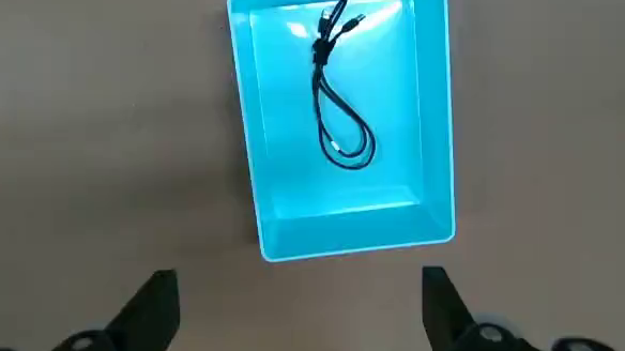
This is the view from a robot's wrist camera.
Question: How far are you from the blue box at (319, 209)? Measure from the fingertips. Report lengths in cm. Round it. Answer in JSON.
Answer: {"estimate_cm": 45}

